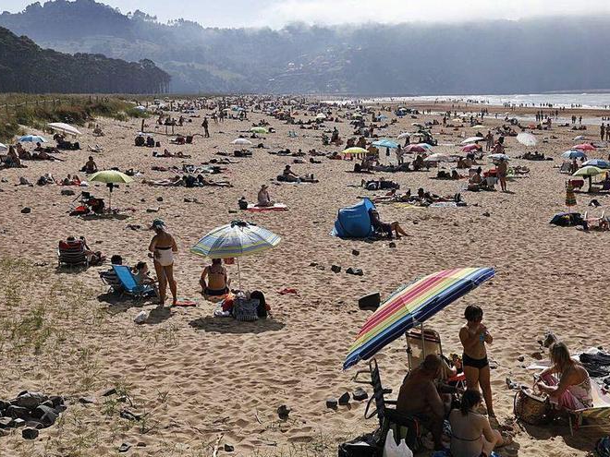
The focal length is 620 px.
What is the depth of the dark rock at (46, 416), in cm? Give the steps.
Opposite edges: (35, 416), (58, 416)
Real span: about 24.3 cm
Span in pixels = 58 - 35 = 23 px
Distance = focal length * real span / span in pixels = 620 * 24.3 / 23 = 655.0 cm
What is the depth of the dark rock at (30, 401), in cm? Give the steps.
Opposite edges: (11, 400), (45, 400)
Real span: about 36.3 cm
Span in pixels = 45 - 11 = 34 px
Distance = focal length * real span / span in pixels = 620 * 36.3 / 34 = 661.9 cm
